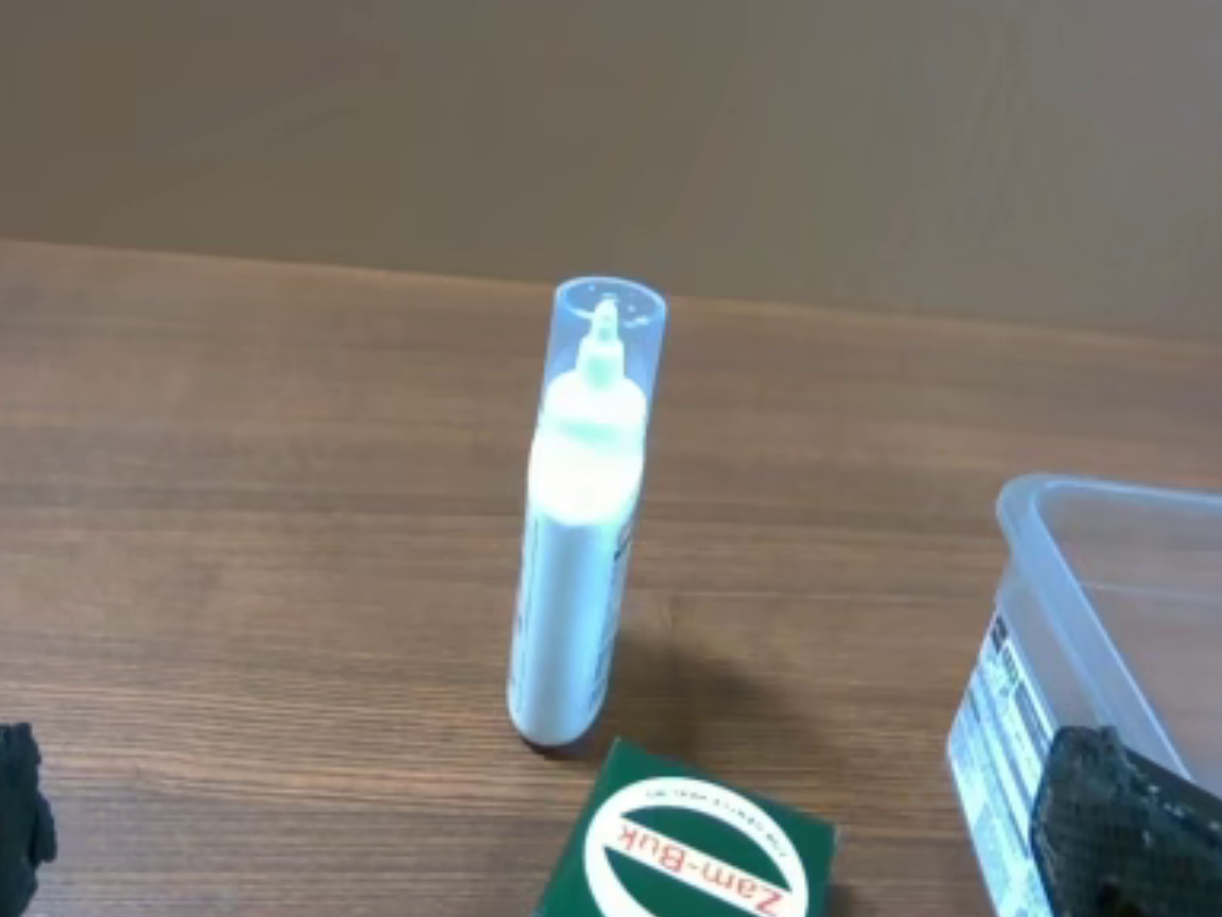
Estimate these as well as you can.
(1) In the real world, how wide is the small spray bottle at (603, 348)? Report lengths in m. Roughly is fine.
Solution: approximately 0.03 m
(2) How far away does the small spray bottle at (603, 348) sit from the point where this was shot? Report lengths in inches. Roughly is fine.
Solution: approximately 11 in
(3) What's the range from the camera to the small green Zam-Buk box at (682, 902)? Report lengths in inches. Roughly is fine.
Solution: approximately 10 in
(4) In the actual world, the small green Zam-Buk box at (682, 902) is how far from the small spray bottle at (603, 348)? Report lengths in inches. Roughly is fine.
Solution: approximately 5 in
